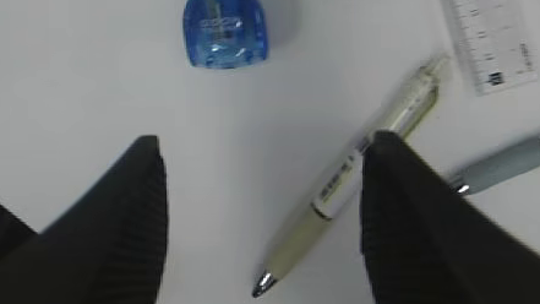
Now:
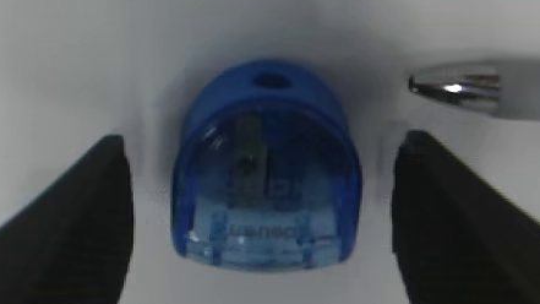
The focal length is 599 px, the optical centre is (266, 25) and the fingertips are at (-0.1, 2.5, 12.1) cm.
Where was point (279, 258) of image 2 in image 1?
[237, 60]
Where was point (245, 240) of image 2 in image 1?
[221, 52]
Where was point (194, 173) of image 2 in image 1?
[193, 24]
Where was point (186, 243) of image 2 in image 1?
[195, 60]
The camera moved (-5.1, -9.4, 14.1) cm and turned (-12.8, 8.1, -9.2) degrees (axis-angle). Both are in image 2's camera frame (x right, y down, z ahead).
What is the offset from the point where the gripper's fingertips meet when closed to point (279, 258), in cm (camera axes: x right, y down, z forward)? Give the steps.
Same point in image 1: (237, 60)
Lens distortion: small
Without the rotation = (237, 60) rotated by (12.8, -8.1, 9.2) degrees = (156, -87)
Parallax in y = -87 − 258 = -345 px
Pixels from centre = -87 − 25 = -112 px
Depth = (focal length × move down − pixels from centre × move ahead) ÷ parallax = (599 × (-9.4) − (-112) × 14.1) ÷ (-345) = (-5630.6 − (-1579.2)) ÷ (-345) = -4051.4 ÷ (-345) = 11.7 cm
Right of the camera = (x − centre x) × depth ÷ focal length = (279 − 266) × 11.7 ÷ 599 = 0.3 cm
Down from the camera = (y − centre y) × depth ÷ focal length = (258 − 25) × 11.7 ÷ 599 = 4.6 cm
From the fingertips = (right, down, depth) − fingertips = (0.3, 4.6, 11.7) − (-0.1, 2.5, 12.1) = (0.4, 2.1, -0.4) cm
Would the fingertips close on that exact spot? maybe
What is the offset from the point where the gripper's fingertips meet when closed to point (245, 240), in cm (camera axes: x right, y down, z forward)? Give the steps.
Same point in image 1: (221, 52)
Lens distortion: small
Without the rotation = (221, 52) rotated by (12.8, -8.1, 9.2) degrees = (140, -98)
Parallax in y = -98 − 240 = -338 px
Pixels from centre = -98 − 25 = -123 px
Depth = (focal length × move down − pixels from centre × move ahead) ÷ parallax = (599 × (-9.4) − (-123) × 14.1) ÷ (-338) = (-5630.6 − (-1734.3)) ÷ (-338) = -3896.3 ÷ (-338) = 11.5 cm
Right of the camera = (x − centre x) × depth ÷ focal length = (245 − 266) × 11.5 ÷ 599 = -0.4 cm
Down from the camera = (y − centre y) × depth ÷ focal length = (240 − 25) × 11.5 ÷ 599 = 4.1 cm
From the fingertips = (right, down, depth) − fingertips = (-0.4, 4.1, 11.5) − (-0.1, 2.5, 12.1) = (-0.3, 1.6, -0.6) cm
Would the fingertips close on that exact spot? maybe
